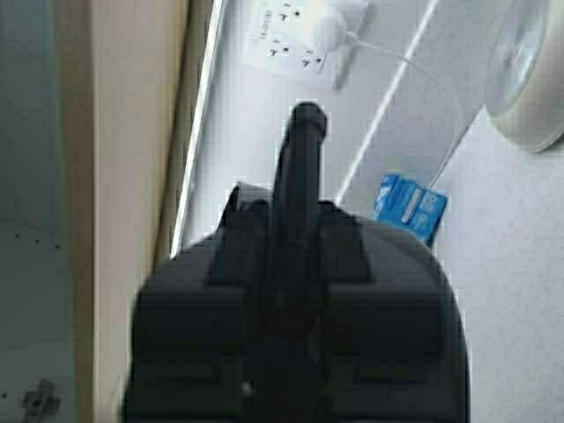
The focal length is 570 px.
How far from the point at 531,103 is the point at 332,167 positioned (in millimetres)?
318

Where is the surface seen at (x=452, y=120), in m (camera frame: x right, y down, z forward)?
(0.153, -0.080, 0.597)

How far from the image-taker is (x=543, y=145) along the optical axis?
40.8cm

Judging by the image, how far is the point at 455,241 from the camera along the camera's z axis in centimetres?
52.6

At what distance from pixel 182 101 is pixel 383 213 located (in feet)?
0.859

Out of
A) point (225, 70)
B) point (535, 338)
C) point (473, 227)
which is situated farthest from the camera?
point (225, 70)

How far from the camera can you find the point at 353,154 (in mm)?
664

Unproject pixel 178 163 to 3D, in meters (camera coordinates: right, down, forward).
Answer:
(-0.163, -0.042, 0.725)

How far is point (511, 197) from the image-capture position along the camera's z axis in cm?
44.1

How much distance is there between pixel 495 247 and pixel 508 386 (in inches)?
4.47

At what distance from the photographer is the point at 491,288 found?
0.432 meters

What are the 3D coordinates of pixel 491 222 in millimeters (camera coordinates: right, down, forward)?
(151, 22, 464)

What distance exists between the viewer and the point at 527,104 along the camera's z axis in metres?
0.398

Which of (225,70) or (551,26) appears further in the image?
(225,70)

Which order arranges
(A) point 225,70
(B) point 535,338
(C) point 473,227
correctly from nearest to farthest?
(B) point 535,338 < (C) point 473,227 < (A) point 225,70

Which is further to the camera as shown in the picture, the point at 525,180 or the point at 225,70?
the point at 225,70

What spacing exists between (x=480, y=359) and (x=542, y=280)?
0.284 ft

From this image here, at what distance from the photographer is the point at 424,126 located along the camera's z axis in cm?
60.3

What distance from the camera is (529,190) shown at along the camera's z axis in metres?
0.416

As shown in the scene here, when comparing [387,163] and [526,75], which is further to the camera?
[387,163]

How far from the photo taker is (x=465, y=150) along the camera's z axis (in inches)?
22.17

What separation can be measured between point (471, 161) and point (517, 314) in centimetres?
19.4

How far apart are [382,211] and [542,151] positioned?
0.217 meters
